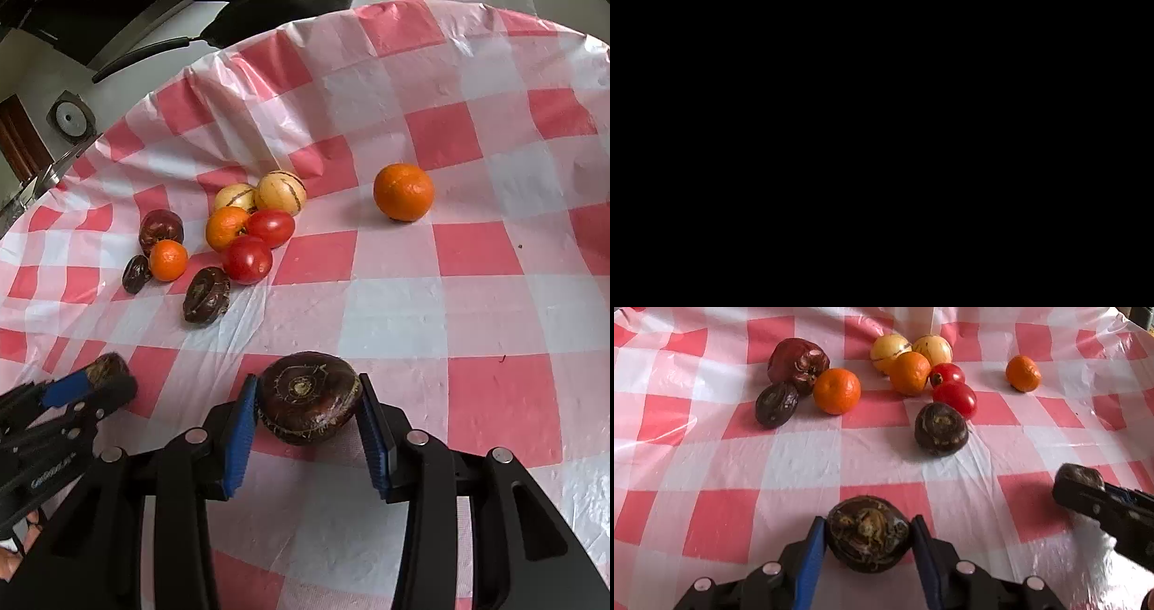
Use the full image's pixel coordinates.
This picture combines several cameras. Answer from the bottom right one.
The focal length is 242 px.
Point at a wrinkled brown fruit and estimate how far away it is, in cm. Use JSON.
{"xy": [868, 539], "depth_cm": 10.2}
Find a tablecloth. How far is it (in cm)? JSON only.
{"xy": [713, 460], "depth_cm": 17.3}
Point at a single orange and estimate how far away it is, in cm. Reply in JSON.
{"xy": [1023, 373], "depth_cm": 21.3}
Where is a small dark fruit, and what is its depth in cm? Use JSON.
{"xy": [776, 403], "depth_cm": 18.0}
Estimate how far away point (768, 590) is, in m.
0.06
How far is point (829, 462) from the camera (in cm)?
17.0
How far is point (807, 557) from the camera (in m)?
0.09
